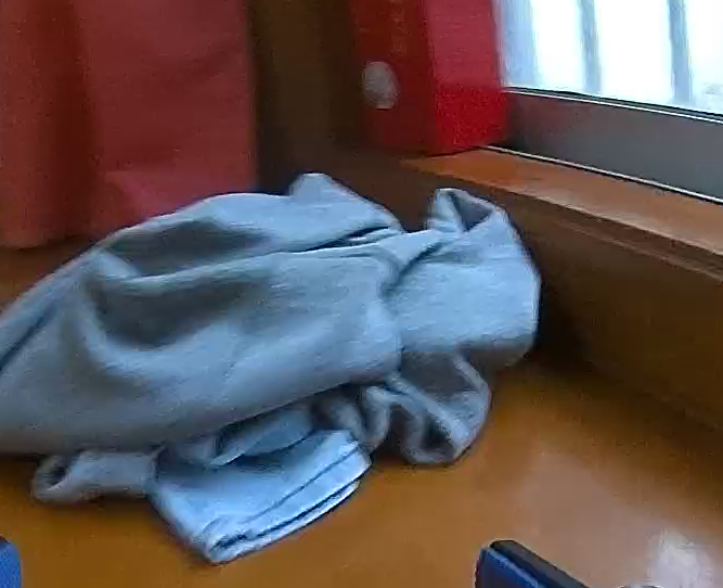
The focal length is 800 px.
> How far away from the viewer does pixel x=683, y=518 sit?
35.8cm
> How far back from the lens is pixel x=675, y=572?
32.1cm
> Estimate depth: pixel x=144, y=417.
41.3cm
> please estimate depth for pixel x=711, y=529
34.6cm
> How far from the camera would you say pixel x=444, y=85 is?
70.7cm
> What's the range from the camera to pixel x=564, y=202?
53.1cm
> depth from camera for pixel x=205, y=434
41.8cm
